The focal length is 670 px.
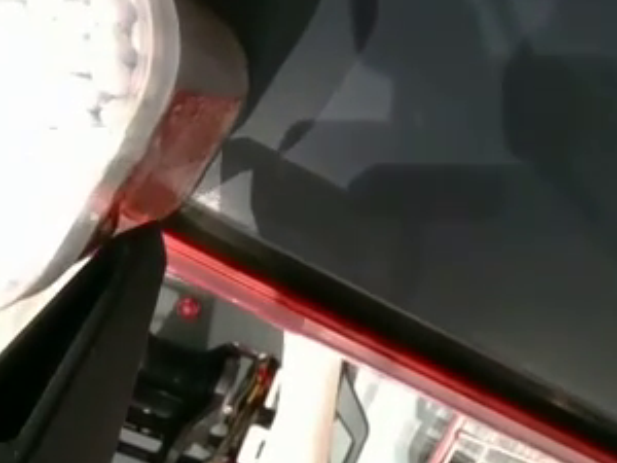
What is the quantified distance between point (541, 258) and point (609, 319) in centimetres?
3.0

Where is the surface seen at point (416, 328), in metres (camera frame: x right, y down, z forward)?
(0.034, 0.030, 0.208)

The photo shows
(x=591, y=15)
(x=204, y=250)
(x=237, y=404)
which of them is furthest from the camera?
(x=237, y=404)

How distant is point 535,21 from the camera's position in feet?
0.545

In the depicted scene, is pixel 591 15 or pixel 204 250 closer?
pixel 591 15

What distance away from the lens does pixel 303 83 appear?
0.185 m

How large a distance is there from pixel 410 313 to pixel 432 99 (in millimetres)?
66

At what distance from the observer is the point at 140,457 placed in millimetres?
876

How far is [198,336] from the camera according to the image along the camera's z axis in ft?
3.030

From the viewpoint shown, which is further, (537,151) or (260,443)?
(260,443)

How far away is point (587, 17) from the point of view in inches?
6.38

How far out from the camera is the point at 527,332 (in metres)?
0.201

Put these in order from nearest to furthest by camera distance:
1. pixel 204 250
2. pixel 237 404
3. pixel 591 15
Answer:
pixel 591 15
pixel 204 250
pixel 237 404

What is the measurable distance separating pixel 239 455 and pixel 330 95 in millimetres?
920

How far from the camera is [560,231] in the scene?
0.187 meters

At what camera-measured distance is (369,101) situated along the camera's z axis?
184 mm

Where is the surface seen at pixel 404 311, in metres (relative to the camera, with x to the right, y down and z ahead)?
(0.030, 0.025, 0.206)

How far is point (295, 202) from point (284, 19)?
5.0 cm

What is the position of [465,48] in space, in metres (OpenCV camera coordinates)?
(0.041, -0.047, 0.173)

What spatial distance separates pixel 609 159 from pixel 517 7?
4.7 centimetres

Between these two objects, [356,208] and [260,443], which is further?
[260,443]

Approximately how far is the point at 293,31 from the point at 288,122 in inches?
0.94

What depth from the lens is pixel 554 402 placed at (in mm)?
211
